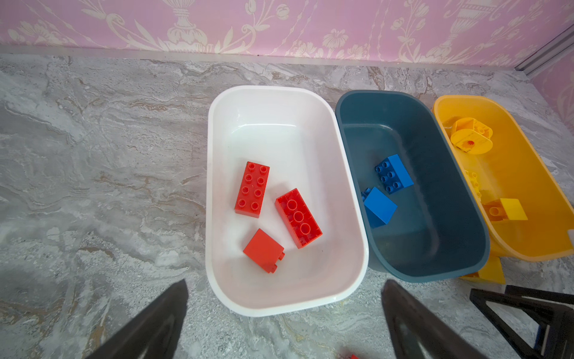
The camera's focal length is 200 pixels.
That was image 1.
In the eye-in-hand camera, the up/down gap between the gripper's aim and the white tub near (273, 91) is 2.4in up.
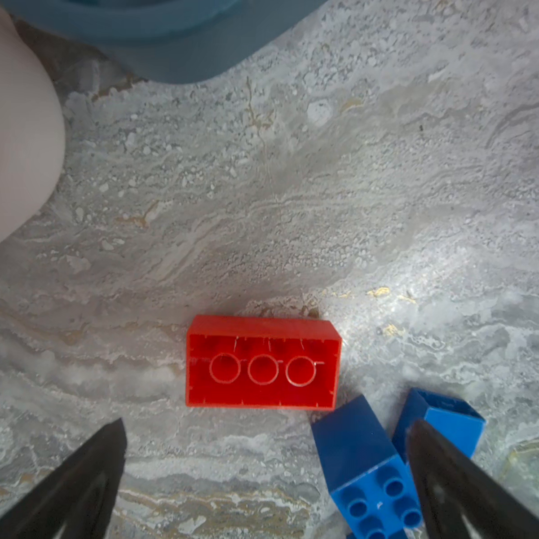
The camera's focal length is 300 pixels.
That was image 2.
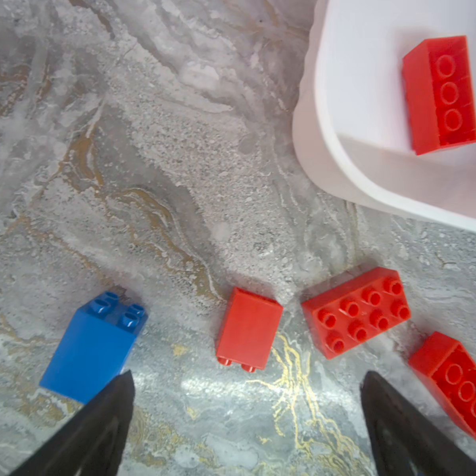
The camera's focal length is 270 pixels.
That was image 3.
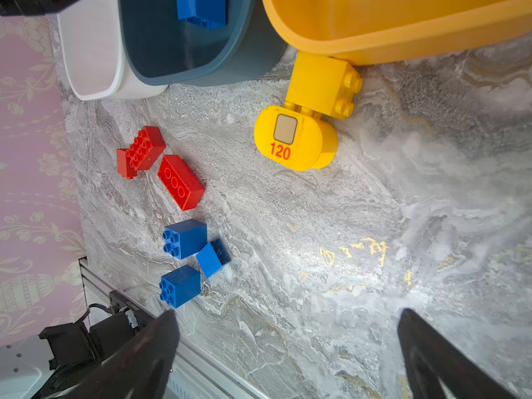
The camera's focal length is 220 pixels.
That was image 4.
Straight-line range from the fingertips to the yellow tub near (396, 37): 4.8in.
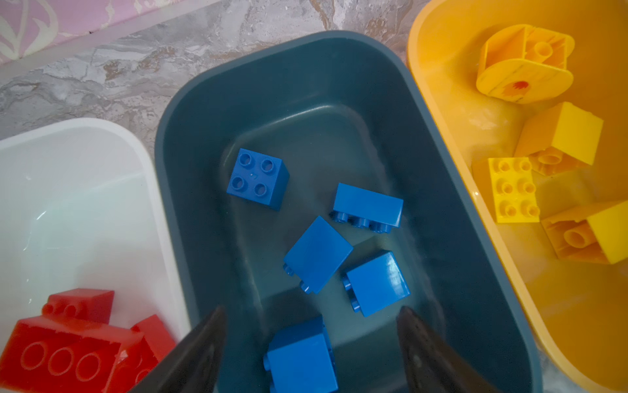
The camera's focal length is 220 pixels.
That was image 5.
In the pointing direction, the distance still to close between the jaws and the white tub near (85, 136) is 3.2in.
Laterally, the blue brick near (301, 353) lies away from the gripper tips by 0.2in left.
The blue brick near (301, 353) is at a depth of 5.6in.
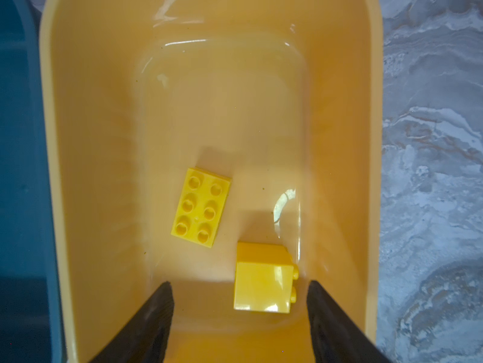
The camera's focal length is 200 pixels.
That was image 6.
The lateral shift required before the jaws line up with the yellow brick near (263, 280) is 0.7in right.
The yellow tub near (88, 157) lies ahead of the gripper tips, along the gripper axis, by 1.9in.
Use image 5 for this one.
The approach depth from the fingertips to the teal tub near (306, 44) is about 4.2in.
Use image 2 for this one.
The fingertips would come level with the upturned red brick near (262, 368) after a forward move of 1.4in.
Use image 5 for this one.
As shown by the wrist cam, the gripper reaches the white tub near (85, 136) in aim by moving up.
